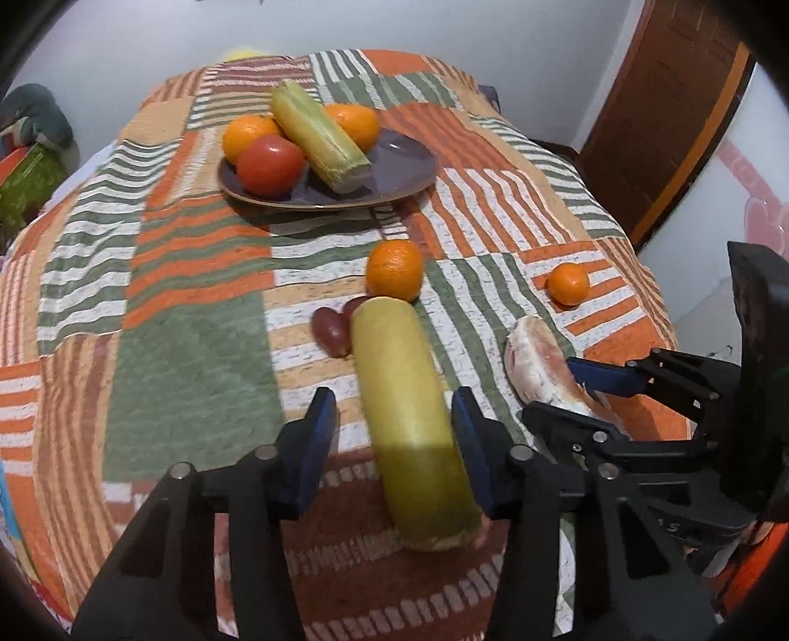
Input: If a marble started at the tomato @ <269, 165> and rolled straight toward the right edge of the photo, would it cross the photo's centre line?
Output: yes
Input: Moving leftward in the image from the tomato @ <269, 165>, is the gripper heading toward or away from the yellow-green cylinder @ <434, 510>?
Output: away from
